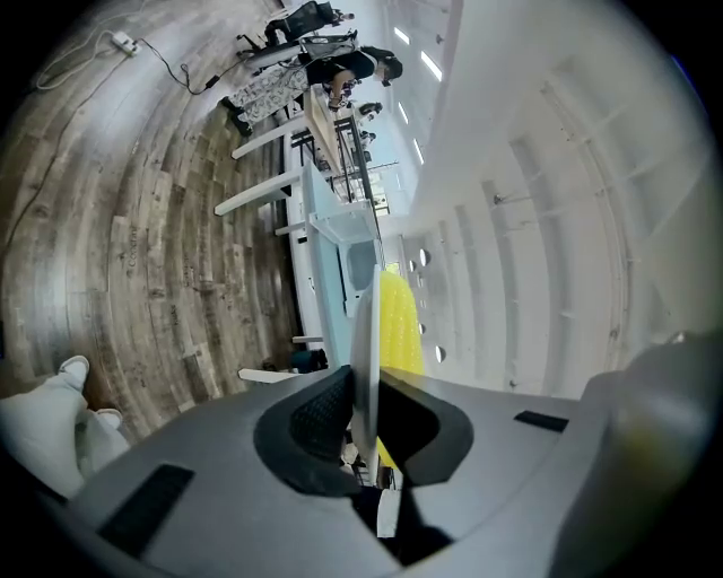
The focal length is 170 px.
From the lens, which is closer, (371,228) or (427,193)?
(371,228)

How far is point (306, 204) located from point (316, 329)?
5.100ft

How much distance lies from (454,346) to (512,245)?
13.173 feet

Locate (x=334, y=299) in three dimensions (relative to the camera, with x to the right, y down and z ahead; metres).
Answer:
(-0.129, 0.067, 0.846)

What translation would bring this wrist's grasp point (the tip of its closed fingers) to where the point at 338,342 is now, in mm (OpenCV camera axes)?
(-116, 219, 687)

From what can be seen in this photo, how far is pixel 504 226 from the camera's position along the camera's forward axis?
10.004ft

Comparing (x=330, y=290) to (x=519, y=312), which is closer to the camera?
(x=330, y=290)

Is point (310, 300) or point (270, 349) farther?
point (310, 300)

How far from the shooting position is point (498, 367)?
3641 millimetres

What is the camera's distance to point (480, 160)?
2582mm

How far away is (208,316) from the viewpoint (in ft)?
2.640

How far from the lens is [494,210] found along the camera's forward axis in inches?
126.52

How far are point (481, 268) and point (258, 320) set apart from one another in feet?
16.919

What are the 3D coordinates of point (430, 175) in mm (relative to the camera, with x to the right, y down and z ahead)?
(1566, -2480, 3259)

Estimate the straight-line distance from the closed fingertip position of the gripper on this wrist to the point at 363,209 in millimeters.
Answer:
580

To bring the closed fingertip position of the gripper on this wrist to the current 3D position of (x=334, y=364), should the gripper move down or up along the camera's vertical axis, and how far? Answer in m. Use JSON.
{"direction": "down", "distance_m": 0.324}

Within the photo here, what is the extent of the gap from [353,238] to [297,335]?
1.320m

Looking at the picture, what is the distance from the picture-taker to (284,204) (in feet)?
5.875

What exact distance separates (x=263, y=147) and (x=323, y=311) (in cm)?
196.4

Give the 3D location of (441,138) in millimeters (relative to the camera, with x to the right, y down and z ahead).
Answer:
(1337, -2472, 2149)

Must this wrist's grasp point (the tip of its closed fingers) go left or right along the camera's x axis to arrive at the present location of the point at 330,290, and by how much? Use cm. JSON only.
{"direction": "left", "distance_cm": 15.1}

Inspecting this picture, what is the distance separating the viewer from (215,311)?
2.818ft

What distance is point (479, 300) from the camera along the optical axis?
4.460m

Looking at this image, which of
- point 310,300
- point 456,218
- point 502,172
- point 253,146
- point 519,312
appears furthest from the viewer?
point 456,218

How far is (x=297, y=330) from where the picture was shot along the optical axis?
69.29 inches

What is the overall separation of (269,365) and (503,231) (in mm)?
4823

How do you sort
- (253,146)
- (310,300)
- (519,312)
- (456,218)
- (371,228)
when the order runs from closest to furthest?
(371,228) → (253,146) → (310,300) → (519,312) → (456,218)
